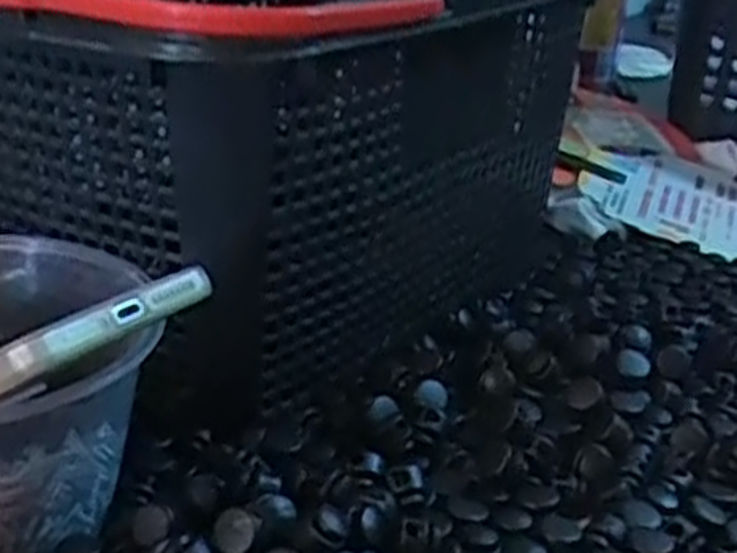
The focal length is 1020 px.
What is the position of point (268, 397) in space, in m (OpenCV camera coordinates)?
(-0.042, 0.051, 0.431)

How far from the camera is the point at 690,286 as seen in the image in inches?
22.92

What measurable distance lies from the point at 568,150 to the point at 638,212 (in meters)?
0.079

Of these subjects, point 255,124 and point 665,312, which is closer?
point 255,124

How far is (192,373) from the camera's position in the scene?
1.392 feet

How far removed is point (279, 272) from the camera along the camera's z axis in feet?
1.335

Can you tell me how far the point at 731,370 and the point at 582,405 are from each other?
0.096m

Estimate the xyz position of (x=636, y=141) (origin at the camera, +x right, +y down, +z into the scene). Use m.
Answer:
(0.205, -0.103, 0.782)

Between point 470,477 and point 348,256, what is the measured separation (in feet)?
0.358

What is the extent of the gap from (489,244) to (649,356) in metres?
0.114

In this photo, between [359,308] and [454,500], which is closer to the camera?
[454,500]

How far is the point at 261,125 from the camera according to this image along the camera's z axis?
37.0cm

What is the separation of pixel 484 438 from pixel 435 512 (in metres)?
0.054

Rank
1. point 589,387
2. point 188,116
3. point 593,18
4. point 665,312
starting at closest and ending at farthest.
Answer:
point 188,116 → point 589,387 → point 665,312 → point 593,18

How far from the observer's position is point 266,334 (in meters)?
0.417

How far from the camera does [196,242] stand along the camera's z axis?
1.283 ft

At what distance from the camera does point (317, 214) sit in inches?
16.10

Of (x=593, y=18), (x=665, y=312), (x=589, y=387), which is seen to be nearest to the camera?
(x=589, y=387)

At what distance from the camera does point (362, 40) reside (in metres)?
0.378

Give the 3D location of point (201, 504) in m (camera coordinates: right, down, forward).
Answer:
(-0.061, 0.083, 0.369)

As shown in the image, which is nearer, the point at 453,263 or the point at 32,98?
the point at 32,98

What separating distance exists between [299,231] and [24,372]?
0.497 feet

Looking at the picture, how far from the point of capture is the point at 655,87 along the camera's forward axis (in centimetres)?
112.8
